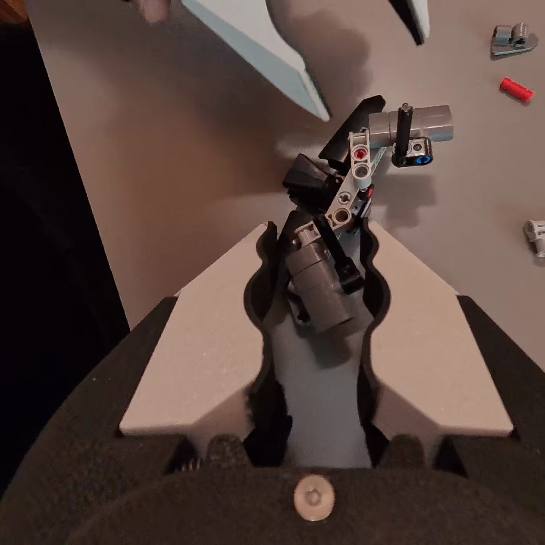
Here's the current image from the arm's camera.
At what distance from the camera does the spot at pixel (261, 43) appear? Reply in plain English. Approximately 12.0 centimeters.
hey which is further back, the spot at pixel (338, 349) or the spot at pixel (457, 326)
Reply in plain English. That would be the spot at pixel (338, 349).
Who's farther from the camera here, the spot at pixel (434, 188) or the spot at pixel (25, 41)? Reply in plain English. The spot at pixel (25, 41) lies farther out.
